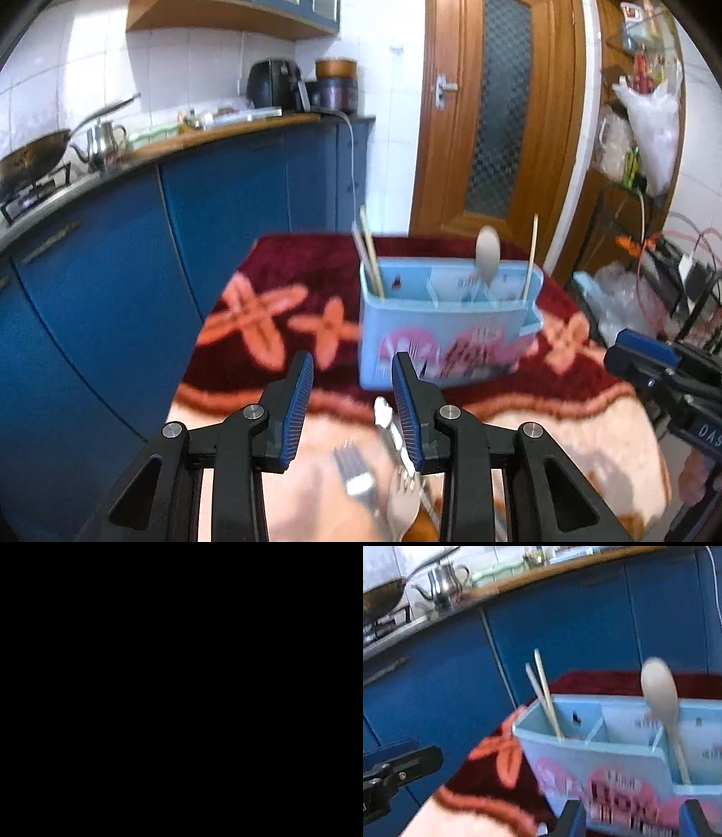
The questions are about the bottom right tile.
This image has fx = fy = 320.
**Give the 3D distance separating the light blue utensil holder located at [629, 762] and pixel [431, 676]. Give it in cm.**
About 65.4cm

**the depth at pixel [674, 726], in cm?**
About 24.3cm

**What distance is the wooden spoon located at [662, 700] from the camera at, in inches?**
About 9.3in

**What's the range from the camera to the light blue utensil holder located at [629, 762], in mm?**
About 213mm

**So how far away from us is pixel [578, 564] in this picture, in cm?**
About 81.3cm

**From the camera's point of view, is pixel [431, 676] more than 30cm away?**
Yes

